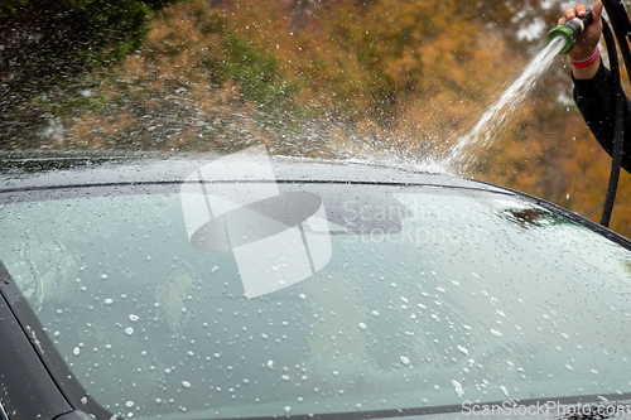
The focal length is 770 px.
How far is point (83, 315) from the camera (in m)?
1.38
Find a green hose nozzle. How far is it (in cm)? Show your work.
Location: (571, 30)
Edge pixels: (548, 42), (591, 14)
Apparent size = √((591 - 548)² + (42 - 14)²) = 51 px
True size ≈ 12.0 cm
Distance = focal length × true size / apparent size = 770 × 12.0 / 51 = 181.2 cm
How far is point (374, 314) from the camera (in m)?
1.43
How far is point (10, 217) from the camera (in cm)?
147.3
